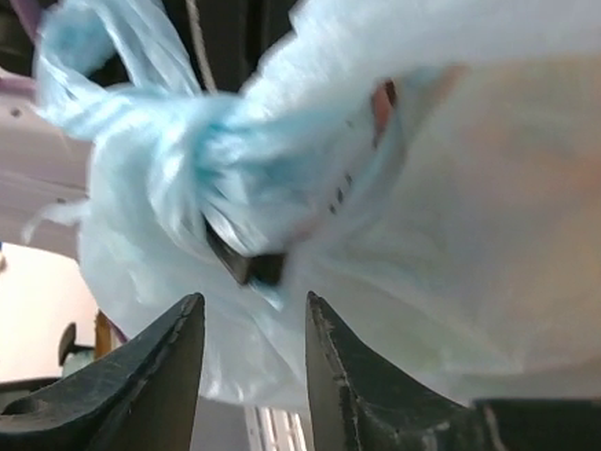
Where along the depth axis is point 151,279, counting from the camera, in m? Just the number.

0.184

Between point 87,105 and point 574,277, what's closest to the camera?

point 87,105

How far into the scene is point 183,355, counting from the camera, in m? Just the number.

0.115

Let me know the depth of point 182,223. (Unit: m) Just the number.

0.151

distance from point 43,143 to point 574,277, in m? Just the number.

0.297

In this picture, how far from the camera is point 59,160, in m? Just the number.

0.340

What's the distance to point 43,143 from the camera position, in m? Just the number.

0.326

